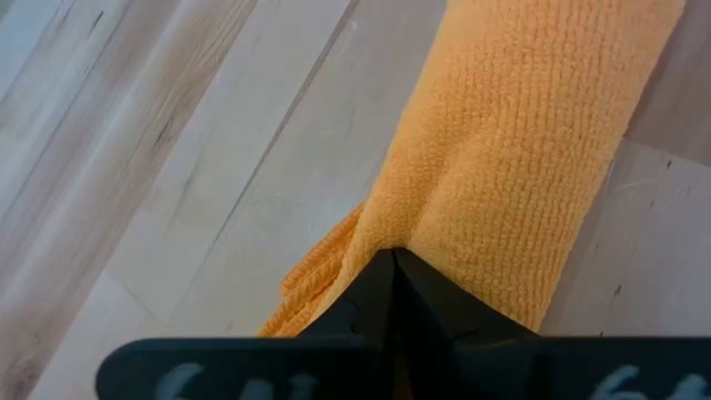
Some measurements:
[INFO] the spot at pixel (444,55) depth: 10.1 centimeters
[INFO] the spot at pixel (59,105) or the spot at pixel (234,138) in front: the spot at pixel (234,138)
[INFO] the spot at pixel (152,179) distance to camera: 15.5 centimeters
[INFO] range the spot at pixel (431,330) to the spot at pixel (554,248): 4.6 centimeters
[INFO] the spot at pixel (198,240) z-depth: 14.2 centimeters
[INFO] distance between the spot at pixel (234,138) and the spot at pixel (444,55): 8.7 centimeters
